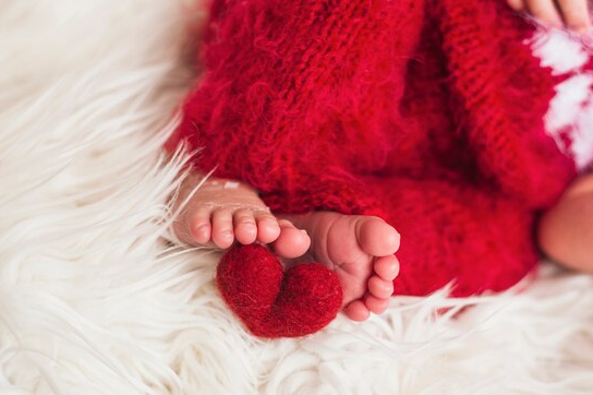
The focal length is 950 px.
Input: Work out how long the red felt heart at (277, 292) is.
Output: approx. 1.8 inches
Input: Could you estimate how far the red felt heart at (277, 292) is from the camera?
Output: approx. 13.3 inches
